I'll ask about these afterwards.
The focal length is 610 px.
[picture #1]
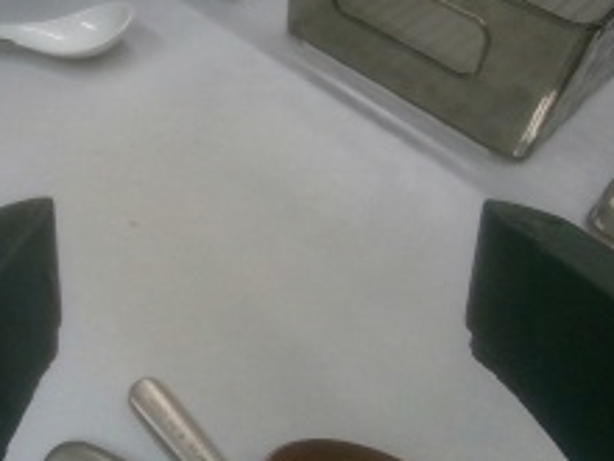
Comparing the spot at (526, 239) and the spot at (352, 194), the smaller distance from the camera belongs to the spot at (526, 239).
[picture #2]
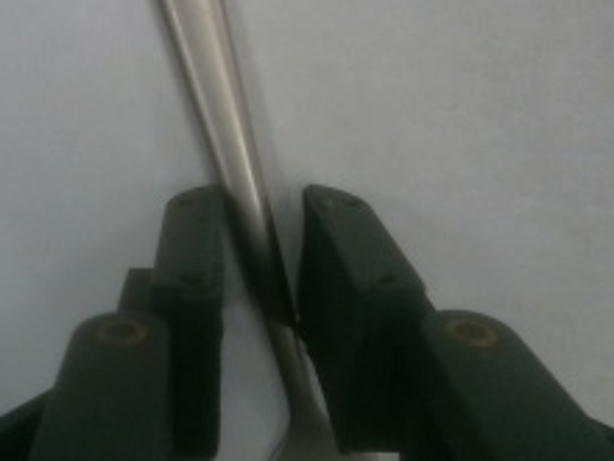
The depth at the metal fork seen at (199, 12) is ten centimetres.
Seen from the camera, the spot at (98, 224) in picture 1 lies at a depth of twenty-six centimetres.
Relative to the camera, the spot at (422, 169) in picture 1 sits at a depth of thirty centimetres.
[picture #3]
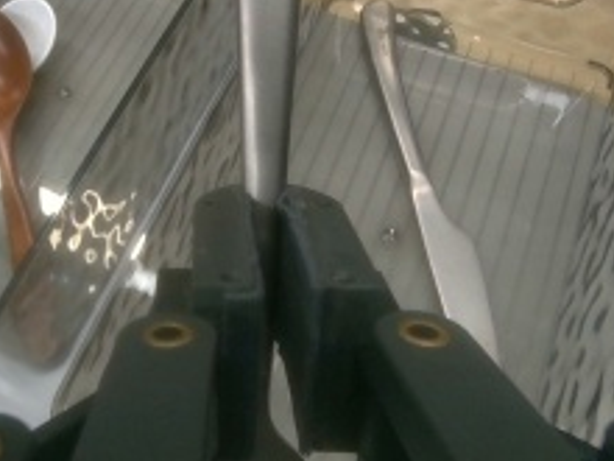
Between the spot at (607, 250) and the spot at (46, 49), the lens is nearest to the spot at (607, 250).
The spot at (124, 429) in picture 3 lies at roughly six centimetres from the camera.
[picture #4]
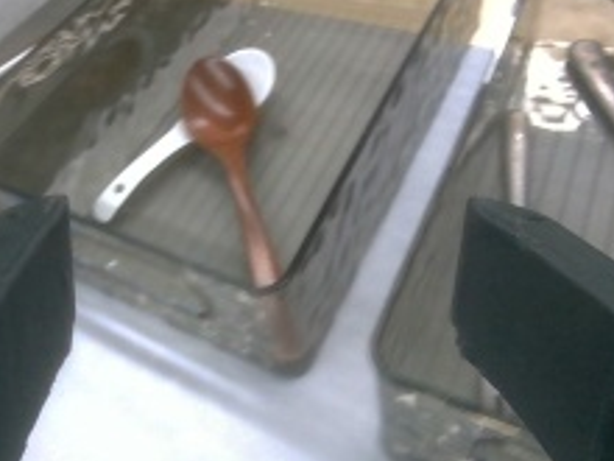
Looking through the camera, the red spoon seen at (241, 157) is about thirty-one centimetres away.
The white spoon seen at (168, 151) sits thirty-three centimetres from the camera.
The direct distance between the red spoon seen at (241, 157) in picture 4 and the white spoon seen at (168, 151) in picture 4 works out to four centimetres.
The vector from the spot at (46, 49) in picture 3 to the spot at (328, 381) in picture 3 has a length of twenty-eight centimetres.
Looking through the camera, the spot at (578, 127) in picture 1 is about thirty-two centimetres away.
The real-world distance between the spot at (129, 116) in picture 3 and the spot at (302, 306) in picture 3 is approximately seventeen centimetres.
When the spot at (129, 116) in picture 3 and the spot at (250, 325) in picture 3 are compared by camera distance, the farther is the spot at (129, 116) in picture 3.
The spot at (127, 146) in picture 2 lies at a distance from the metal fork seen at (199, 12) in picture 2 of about three centimetres.
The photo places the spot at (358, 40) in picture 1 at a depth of thirty-two centimetres.
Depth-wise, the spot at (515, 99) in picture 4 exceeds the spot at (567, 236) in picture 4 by twenty-five centimetres.
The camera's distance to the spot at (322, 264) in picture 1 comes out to twenty-six centimetres.
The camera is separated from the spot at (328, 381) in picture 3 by eight centimetres.
